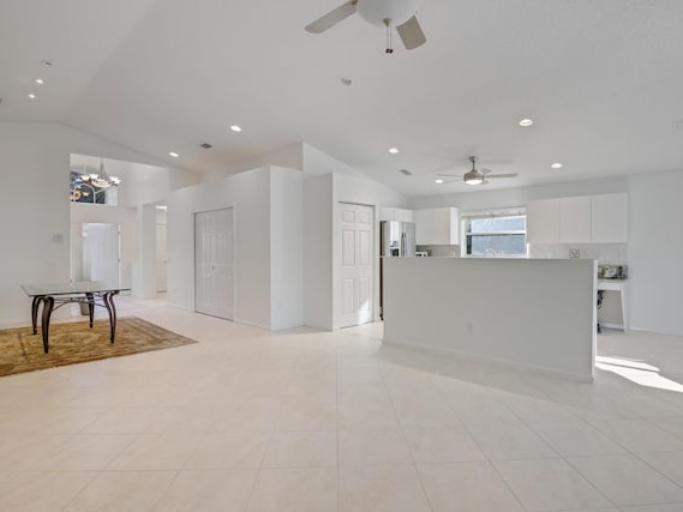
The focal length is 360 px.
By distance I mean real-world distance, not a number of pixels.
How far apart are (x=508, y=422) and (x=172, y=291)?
765 cm

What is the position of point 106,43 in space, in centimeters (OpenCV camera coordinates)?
(-275, -249, 431)

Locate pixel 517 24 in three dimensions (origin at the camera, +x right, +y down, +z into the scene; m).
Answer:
(1.56, -2.04, 3.07)

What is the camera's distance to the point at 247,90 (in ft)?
16.1

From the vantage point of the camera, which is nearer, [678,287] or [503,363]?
[503,363]

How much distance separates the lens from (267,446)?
240cm

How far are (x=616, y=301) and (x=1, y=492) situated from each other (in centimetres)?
761

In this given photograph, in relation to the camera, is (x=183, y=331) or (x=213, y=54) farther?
(x=183, y=331)

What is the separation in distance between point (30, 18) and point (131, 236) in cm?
747

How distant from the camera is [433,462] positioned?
2.17 metres

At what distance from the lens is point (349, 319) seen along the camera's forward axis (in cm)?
603

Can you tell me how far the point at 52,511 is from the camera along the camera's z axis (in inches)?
73.3

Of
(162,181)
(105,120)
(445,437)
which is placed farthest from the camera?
(162,181)

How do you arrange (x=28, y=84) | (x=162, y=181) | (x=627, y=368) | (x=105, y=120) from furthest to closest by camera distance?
(x=162, y=181) → (x=105, y=120) → (x=28, y=84) → (x=627, y=368)

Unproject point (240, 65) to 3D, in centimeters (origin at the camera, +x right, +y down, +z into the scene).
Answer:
(-121, -230, 435)

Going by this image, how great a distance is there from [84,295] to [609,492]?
21.3 ft

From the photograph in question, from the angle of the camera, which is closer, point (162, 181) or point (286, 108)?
point (286, 108)

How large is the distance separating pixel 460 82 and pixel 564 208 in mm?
3601

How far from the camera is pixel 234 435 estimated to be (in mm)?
2555

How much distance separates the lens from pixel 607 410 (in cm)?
280

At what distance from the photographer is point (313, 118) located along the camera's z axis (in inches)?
212

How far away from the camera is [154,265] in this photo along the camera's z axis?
9809 mm

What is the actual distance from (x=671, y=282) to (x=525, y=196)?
2685 millimetres
